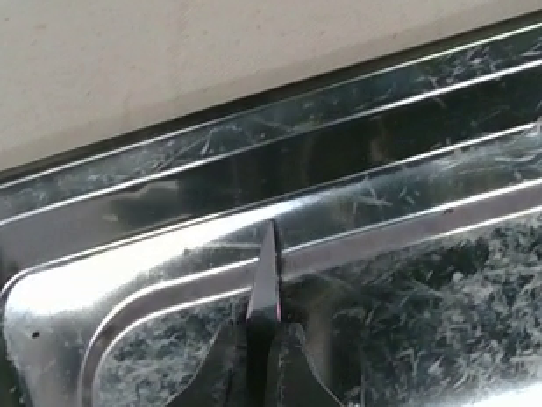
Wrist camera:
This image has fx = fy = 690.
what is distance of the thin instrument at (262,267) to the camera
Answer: 14.8cm
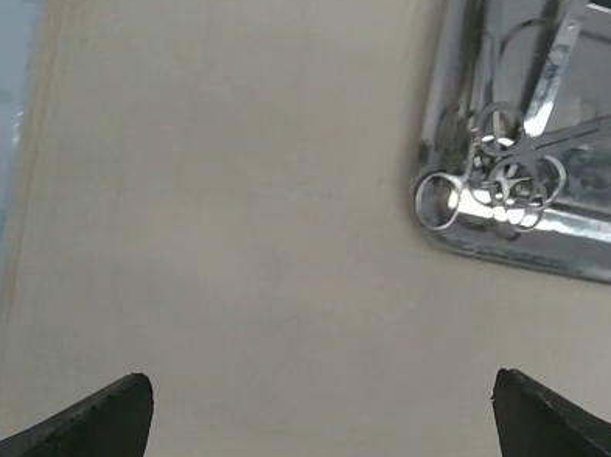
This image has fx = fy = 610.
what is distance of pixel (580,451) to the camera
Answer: 8.9cm
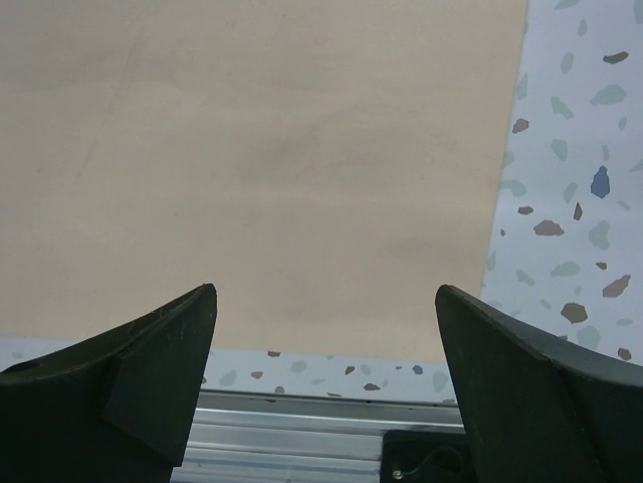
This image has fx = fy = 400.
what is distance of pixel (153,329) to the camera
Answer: 9.9cm
